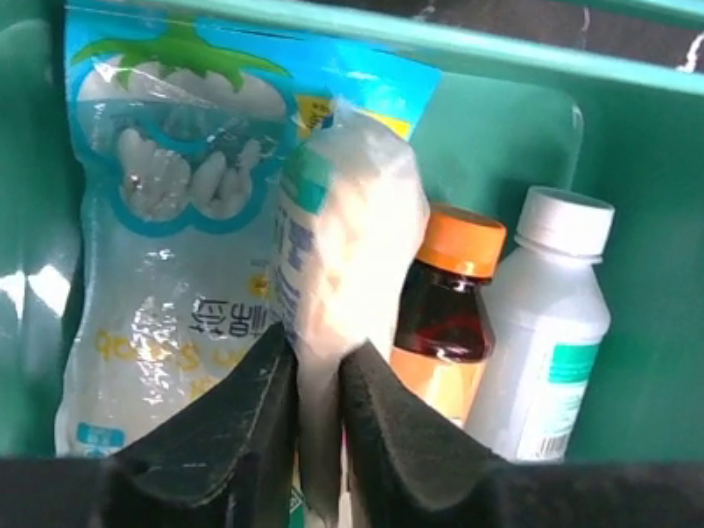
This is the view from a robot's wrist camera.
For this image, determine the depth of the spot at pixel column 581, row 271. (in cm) It's about 23.0 cm away.
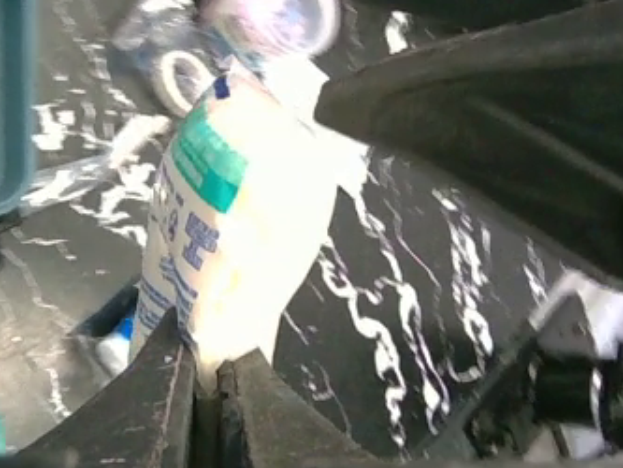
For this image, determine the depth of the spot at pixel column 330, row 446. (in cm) It's about 8.3 cm away.
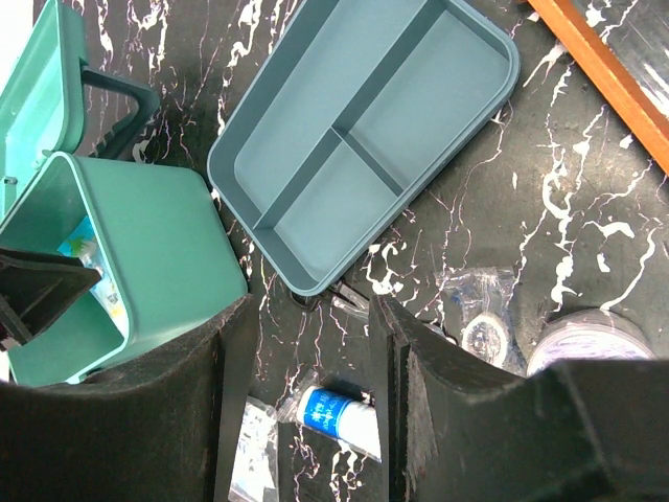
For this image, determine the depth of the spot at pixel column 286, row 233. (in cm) It's about 34.4 cm away.
